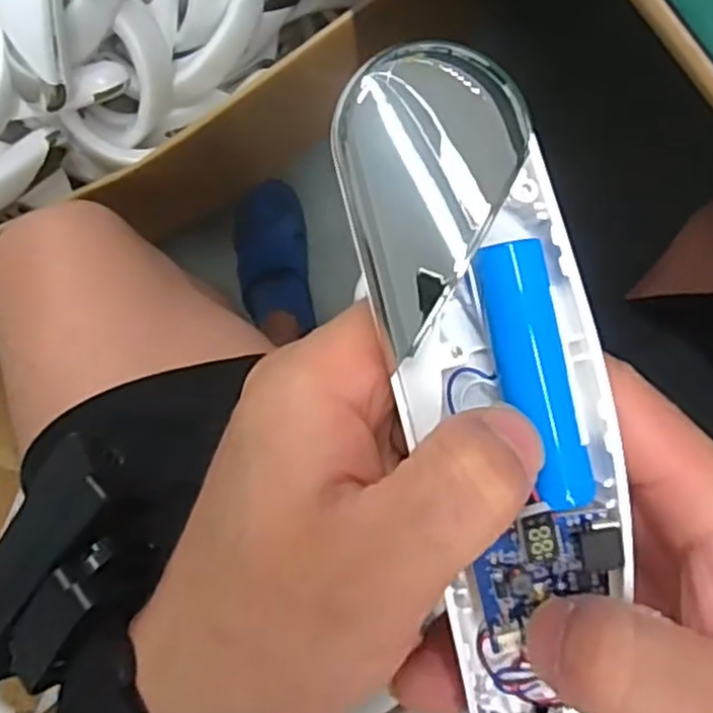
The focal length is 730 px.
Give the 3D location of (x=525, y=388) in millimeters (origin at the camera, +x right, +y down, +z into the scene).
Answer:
(42, 6, 189)

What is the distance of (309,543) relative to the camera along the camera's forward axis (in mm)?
171

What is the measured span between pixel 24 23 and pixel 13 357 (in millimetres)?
276

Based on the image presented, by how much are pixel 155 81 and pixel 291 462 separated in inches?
23.43

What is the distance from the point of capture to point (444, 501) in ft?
0.530

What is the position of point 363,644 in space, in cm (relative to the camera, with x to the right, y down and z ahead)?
(0.1, 5.9, 17.1)

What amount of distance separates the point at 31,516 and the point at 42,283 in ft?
0.948

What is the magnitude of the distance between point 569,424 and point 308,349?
0.220ft

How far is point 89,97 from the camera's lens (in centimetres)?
63.8

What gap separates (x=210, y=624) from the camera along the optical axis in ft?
0.601

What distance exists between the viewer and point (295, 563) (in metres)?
0.171

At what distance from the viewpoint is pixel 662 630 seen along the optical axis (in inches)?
6.84

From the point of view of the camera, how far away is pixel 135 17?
0.628 m

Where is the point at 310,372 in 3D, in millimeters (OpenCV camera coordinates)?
(-11, 2, 183)

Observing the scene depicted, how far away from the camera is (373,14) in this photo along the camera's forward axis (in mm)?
578

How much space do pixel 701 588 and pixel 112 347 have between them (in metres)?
0.356

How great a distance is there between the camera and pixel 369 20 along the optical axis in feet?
1.909
